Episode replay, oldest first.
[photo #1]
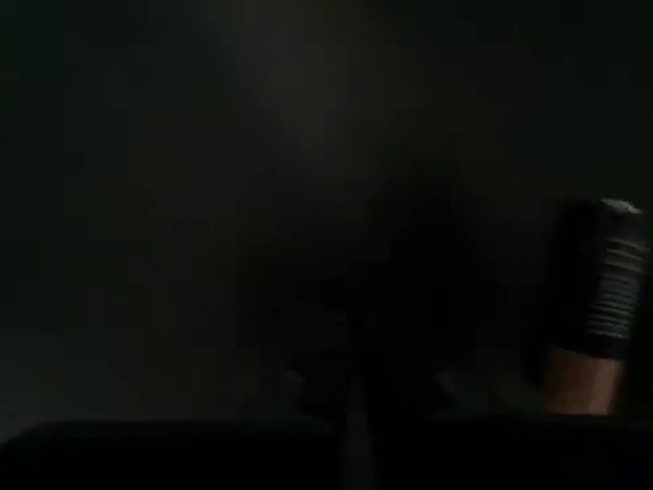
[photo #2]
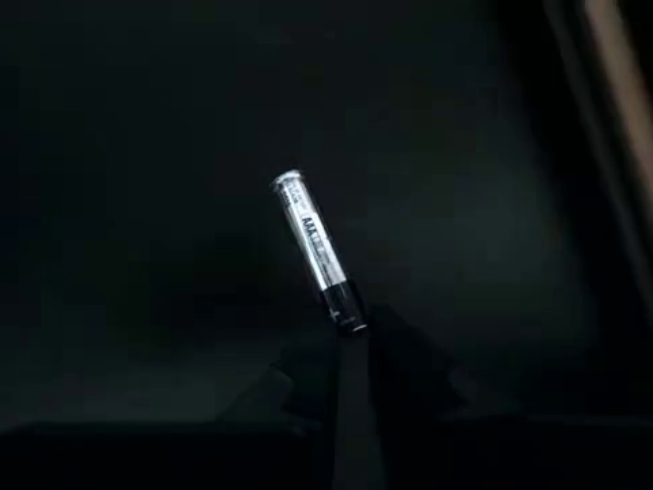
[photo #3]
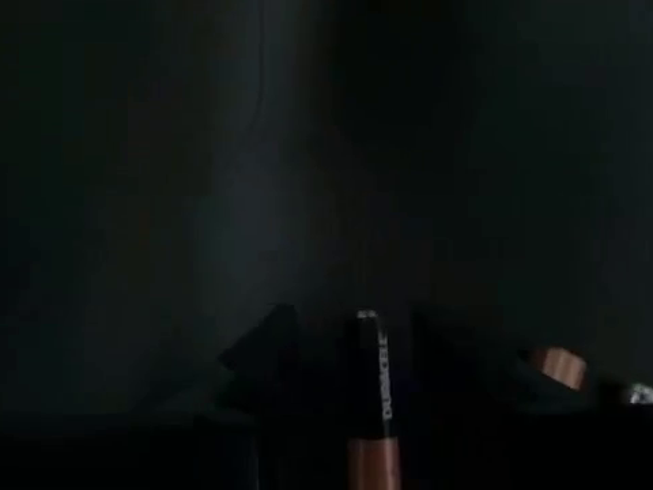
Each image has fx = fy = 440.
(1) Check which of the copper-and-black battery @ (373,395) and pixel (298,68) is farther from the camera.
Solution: pixel (298,68)
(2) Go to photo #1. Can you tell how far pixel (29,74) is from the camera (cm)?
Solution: 13.2
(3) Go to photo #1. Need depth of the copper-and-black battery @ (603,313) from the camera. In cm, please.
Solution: 10.6
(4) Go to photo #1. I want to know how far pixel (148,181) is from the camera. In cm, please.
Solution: 12.9
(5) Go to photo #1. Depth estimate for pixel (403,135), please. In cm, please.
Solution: 11.6
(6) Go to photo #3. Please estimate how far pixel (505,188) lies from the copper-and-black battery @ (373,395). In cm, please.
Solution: 8.1
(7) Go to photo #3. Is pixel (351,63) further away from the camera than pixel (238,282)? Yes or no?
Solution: Yes
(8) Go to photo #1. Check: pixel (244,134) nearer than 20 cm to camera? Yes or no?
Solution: Yes
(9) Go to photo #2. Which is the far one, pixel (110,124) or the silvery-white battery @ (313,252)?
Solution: pixel (110,124)
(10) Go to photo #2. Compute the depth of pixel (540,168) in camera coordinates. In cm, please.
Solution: 20.9
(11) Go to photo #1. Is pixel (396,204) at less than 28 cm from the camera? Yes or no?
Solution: Yes
